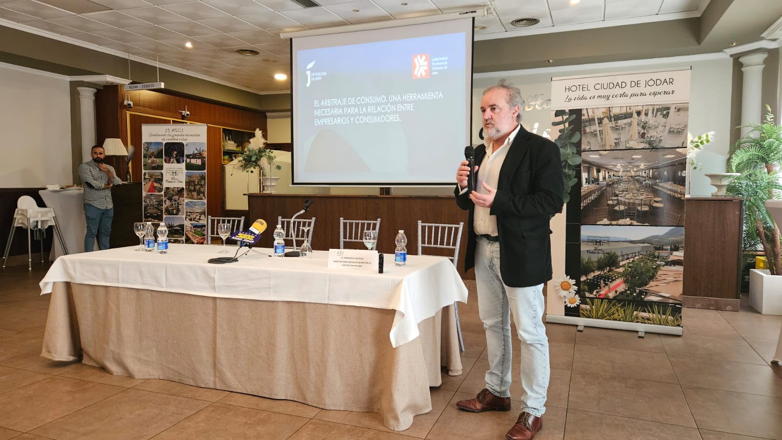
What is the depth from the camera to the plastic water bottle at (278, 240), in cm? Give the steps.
Opposite edges: (279, 224), (279, 256)
Physical size across the line of sight ≈ 18.9 cm
Apparent size = 256 - 224 = 32 px
Focal length ≈ 510 px
Distance from the camera = focal length × physical size / apparent size = 510 × 18.9 / 32 = 301.2 cm
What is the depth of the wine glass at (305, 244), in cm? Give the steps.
Opposite edges: (305, 226), (305, 256)
Physical size across the line of sight ≈ 18.1 cm
Apparent size = 256 - 226 = 30 px
Distance from the camera = focal length × physical size / apparent size = 510 × 18.1 / 30 = 307.7 cm
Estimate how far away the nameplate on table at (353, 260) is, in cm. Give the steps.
Opposite edges: (328, 257), (378, 262)
Physical size across the line of sight ≈ 26.0 cm
Apparent size = √((378 - 328)² + (262 - 257)²) = 50 px
Distance from the camera = focal length × physical size / apparent size = 510 × 26.0 / 50 = 265.2 cm
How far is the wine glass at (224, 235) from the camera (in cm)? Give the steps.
Opposite edges: (224, 223), (223, 253)
Physical size across the line of sight ≈ 20.0 cm
Apparent size = √((224 - 223)² + (253 - 223)²) = 30 px
Distance from the camera = focal length × physical size / apparent size = 510 × 20.0 / 30 = 340.0 cm
